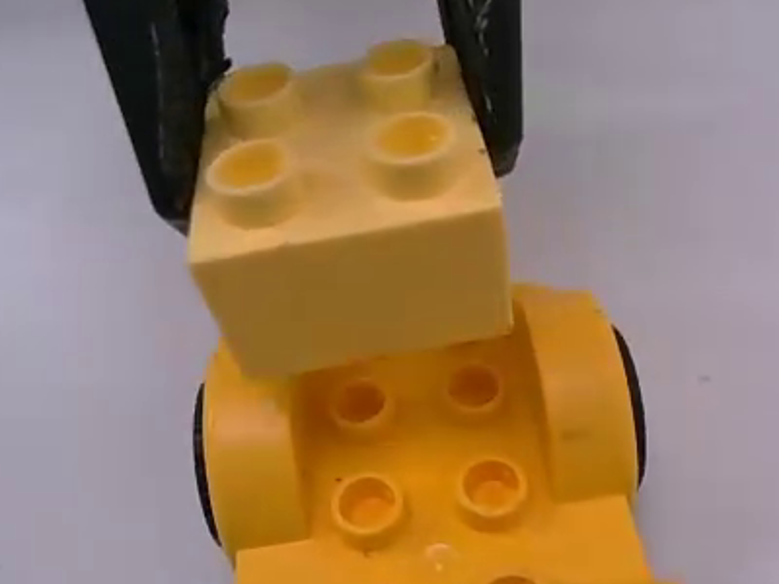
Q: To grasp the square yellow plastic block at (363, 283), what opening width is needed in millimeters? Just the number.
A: 32
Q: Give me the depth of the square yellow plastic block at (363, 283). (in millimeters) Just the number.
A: 82
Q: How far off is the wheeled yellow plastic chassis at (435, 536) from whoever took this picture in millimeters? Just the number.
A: 95
